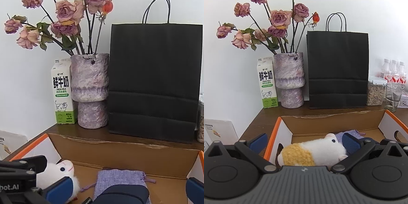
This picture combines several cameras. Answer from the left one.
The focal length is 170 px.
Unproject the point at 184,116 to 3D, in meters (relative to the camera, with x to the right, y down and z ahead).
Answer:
(0.217, 0.034, 0.425)

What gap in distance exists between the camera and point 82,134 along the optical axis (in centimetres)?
53.8

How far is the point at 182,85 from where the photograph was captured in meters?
0.410

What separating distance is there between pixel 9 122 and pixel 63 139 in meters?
0.779

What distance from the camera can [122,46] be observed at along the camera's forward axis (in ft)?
1.545

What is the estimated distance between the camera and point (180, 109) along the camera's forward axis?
0.427 m

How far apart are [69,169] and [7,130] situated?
0.959 metres

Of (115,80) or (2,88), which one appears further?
(2,88)

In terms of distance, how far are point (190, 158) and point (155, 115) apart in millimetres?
199

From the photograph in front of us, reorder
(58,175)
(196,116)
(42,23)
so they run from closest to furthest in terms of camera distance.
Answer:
(58,175)
(196,116)
(42,23)

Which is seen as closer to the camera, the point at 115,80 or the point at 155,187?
the point at 155,187

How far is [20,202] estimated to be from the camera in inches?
2.86

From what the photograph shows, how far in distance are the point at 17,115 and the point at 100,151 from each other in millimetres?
751

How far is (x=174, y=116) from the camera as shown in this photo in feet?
1.439

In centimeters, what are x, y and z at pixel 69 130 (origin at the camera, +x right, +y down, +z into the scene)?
(-11.2, 9.3, 57.5)

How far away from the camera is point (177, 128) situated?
440 millimetres

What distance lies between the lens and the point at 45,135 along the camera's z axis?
37.5cm

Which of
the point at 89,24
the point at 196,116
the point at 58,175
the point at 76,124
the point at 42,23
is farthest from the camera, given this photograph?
the point at 76,124

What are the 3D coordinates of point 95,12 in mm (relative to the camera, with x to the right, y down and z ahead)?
(-25, -238, 414)

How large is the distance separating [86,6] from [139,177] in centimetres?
42.9

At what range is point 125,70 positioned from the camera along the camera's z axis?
0.479 metres

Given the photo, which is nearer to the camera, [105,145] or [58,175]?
[58,175]

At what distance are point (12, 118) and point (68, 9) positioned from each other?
76.8 cm
